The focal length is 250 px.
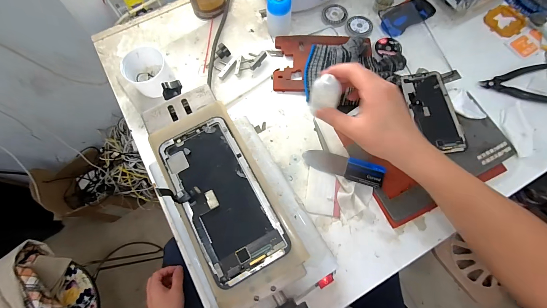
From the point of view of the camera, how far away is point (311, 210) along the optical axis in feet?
1.206

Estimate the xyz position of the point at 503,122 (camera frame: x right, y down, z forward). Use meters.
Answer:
(0.361, -0.050, 0.399)

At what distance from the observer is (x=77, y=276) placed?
64.2 centimetres

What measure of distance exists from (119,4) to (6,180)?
942 millimetres

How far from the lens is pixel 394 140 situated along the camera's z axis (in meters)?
0.275

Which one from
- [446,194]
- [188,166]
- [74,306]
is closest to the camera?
[188,166]

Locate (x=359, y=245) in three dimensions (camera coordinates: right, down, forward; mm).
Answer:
(120, 127, 355)

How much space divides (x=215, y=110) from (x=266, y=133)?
0.545ft

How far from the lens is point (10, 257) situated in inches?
22.86

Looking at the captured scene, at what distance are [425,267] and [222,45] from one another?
1096 millimetres

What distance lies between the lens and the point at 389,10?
47.4 centimetres

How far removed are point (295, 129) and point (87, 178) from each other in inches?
40.61

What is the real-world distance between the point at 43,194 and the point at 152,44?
2.624ft

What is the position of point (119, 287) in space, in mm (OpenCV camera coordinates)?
(-656, 571, 1087)

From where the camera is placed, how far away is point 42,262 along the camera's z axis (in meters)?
0.608

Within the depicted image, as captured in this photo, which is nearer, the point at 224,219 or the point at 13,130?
the point at 224,219

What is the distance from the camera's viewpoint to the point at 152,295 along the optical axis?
1.584 feet

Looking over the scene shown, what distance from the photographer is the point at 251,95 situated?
0.432m

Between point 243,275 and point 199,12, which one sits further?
point 199,12

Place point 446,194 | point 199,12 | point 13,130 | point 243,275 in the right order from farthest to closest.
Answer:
point 13,130 > point 199,12 > point 446,194 > point 243,275

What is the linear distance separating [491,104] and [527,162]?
0.328 ft

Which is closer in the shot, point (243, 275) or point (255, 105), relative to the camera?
point (243, 275)

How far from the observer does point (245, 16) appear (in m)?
0.481
